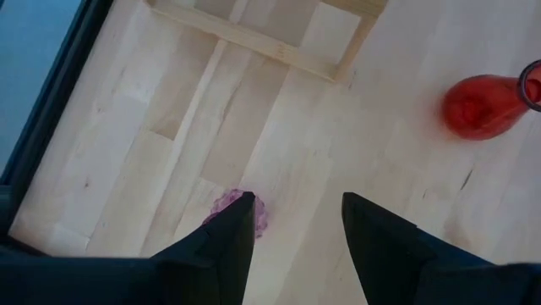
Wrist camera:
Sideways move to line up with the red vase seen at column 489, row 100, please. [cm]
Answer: From here, 20.2 cm to the right.
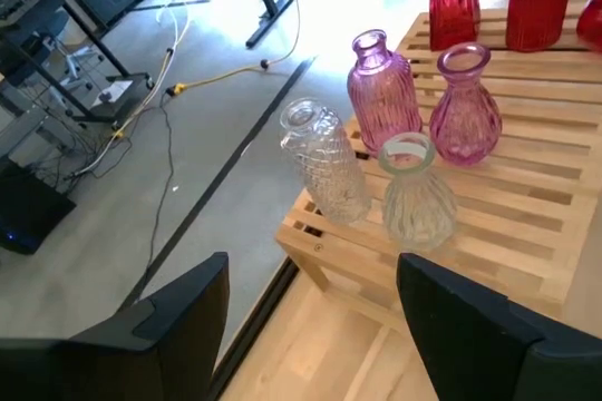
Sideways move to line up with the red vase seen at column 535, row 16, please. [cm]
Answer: From here, 25.0 cm to the right.
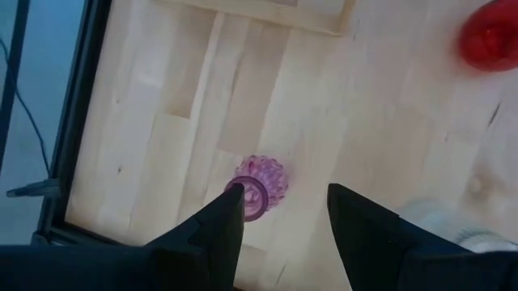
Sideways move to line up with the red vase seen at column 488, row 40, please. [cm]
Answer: From here, 20.8 cm to the right.
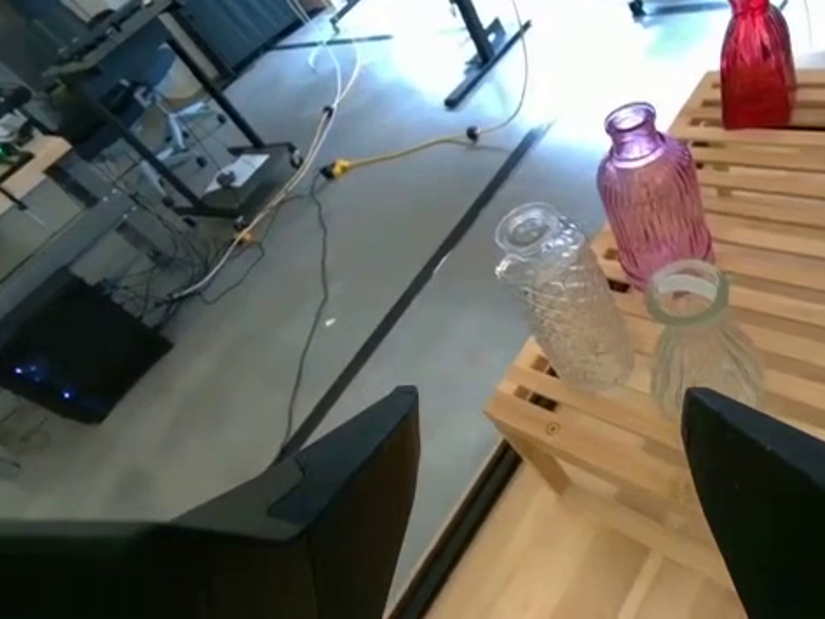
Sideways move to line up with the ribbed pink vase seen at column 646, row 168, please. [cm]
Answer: From here, 7.6 cm to the right.
